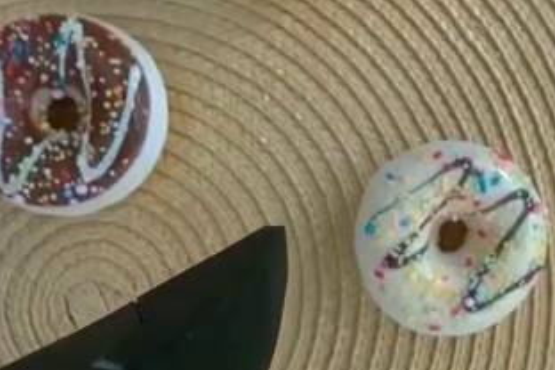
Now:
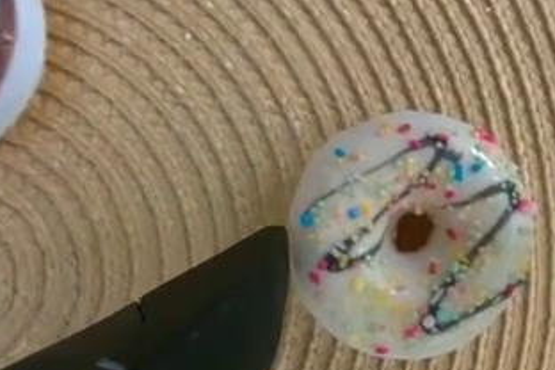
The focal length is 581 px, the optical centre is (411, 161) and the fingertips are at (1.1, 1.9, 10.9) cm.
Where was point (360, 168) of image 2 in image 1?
[406, 188]
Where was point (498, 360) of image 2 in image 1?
[531, 336]
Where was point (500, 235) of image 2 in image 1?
[519, 232]
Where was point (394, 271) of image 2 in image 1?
[439, 265]
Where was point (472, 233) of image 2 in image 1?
[497, 232]
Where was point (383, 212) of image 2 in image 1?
[427, 221]
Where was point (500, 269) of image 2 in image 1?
[522, 258]
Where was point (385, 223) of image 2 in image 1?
[429, 229]
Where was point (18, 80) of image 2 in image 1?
[153, 142]
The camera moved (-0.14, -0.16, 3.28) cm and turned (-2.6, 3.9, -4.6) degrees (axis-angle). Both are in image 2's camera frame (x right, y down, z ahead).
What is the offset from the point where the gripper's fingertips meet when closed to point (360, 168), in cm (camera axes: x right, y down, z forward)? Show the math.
Same point in image 1: (406, 188)
Lens distortion: small
With the camera's turn undone = (406, 188) rotated by (2.6, -3.9, 4.6) degrees = (365, 160)
Shift in y = 160 - 168 = -8 px, too small to triangulate
Depth by eye: about 10.6 cm
Right of the camera = (x - centre x) * depth / focal length = (360 - 411) * 10.6 / 581 = -0.9 cm
Down from the camera = (y - centre y) * depth / focal length = (168 - 161) * 10.6 / 581 = 0.1 cm
From the fingertips = (right, down, depth) - fingertips = (-0.9, 0.1, 10.6) - (1.1, 1.9, 10.9) = (-2.0, -1.8, -0.3) cm
Would the fingertips close on that exact spot? maybe
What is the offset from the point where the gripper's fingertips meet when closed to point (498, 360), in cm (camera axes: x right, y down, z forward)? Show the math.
Same point in image 1: (531, 336)
Lens distortion: small
With the camera's turn undone = (531, 336) rotated by (2.6, -3.9, 4.6) degrees = (476, 313)
Shift in y = 313 - 360 = -47 px
Pixels from centre = 313 - 161 = 152 px
Depth = (focal length * move down - pixels from centre * move ahead) / shift = (581 * (-0.16) - 152 * 3.28) / (-47) = (-92.96 - 498.56) / (-47) = -591.52 / (-47) = 12.6 cm
Right of the camera = (x - centre x) * depth / focal length = (498 - 411) * 12.6 / 581 = 1.9 cm
Down from the camera = (y - centre y) * depth / focal length = (360 - 161) * 12.6 / 581 = 4.3 cm
From the fingertips = (right, down, depth) - fingertips = (1.9, 4.3, 12.6) - (1.1, 1.9, 10.9) = (0.8, 2.4, 1.7) cm
Would the fingertips close on that exact spot? no
